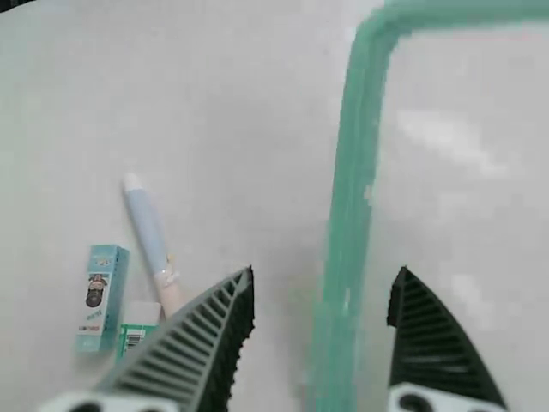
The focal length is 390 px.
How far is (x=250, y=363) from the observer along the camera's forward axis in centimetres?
21.5

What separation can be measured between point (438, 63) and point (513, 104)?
0.182 ft

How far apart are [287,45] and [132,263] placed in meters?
0.189

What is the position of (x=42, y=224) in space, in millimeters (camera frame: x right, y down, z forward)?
(-154, 11, 258)

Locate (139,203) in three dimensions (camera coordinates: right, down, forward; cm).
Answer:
(-8.9, -0.2, 25.4)

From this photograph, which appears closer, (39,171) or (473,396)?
(473,396)

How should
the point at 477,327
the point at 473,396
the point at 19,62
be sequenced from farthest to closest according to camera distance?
the point at 19,62 > the point at 477,327 > the point at 473,396

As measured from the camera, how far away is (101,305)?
0.719 feet

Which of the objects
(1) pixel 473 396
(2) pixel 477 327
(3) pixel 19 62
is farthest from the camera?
(3) pixel 19 62

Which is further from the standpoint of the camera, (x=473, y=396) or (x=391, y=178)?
(x=391, y=178)

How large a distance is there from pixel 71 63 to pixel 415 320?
0.315 m

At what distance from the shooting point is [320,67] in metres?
0.279

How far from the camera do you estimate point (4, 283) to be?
245 millimetres

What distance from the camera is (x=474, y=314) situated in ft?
0.697

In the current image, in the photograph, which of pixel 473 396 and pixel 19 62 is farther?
pixel 19 62

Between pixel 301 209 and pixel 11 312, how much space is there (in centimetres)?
19.0

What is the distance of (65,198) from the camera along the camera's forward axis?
0.263 metres

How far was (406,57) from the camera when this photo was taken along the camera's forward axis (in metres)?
0.275

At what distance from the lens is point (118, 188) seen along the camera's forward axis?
26.1cm

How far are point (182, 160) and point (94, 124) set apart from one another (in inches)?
2.95

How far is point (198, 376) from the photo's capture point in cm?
8.4

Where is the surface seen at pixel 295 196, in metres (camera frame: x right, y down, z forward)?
(0.013, -0.007, 0.246)

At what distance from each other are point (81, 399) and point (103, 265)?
16.7 centimetres
